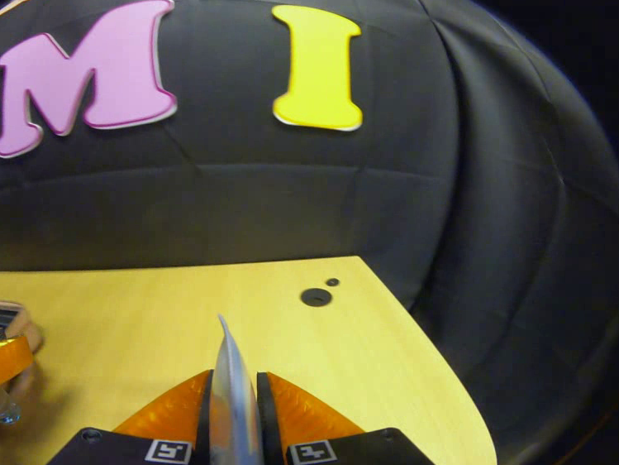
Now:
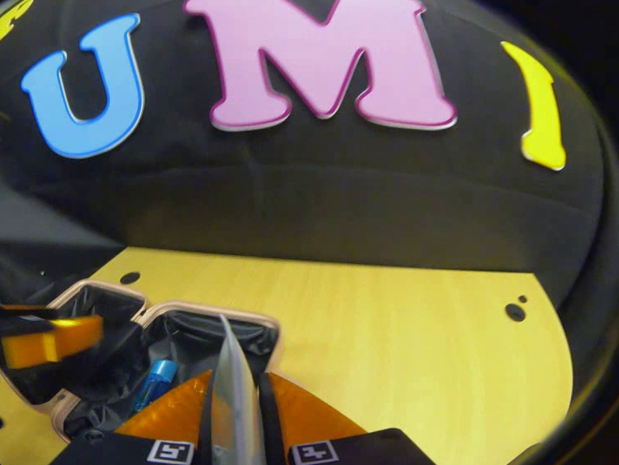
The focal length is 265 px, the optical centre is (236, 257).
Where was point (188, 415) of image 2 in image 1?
on the gripper
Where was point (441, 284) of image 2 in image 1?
[219, 274]
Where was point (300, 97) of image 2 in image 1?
[46, 122]
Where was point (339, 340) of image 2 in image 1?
[87, 330]
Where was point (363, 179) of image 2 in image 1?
[100, 181]
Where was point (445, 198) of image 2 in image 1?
[187, 185]
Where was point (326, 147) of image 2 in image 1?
[72, 158]
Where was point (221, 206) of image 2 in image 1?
[14, 222]
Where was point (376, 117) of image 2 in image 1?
[100, 124]
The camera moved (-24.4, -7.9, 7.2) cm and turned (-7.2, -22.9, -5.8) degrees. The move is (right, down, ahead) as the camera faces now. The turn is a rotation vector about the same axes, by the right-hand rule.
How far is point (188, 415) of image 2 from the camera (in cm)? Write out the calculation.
In image 1: it moves with the camera, so can't triangulate
Depth ≈ 8.7 cm
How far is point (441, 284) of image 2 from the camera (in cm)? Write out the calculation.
In image 1: (219, 274)
Lens distortion: too large to triangulate
Depth ≈ 41.6 cm
